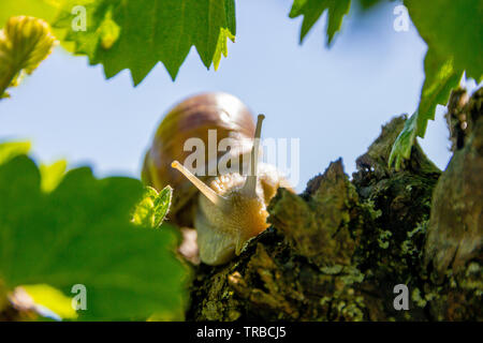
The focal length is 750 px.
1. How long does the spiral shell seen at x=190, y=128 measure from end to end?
Around 3.8cm long.
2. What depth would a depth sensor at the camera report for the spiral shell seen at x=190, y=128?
Roughly 23.7cm from the viewpoint.
